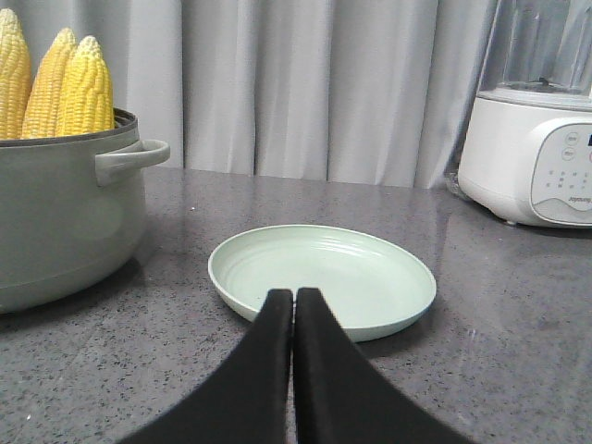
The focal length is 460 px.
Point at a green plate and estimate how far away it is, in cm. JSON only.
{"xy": [376, 287], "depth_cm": 42.7}
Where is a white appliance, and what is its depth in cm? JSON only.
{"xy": [524, 166], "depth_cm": 60.5}
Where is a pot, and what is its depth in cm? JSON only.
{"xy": [72, 199], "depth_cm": 33.4}
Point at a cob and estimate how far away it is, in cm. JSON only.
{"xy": [15, 59], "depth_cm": 44.3}
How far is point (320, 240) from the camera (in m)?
0.499
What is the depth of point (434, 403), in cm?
30.0
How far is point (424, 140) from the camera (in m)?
0.803
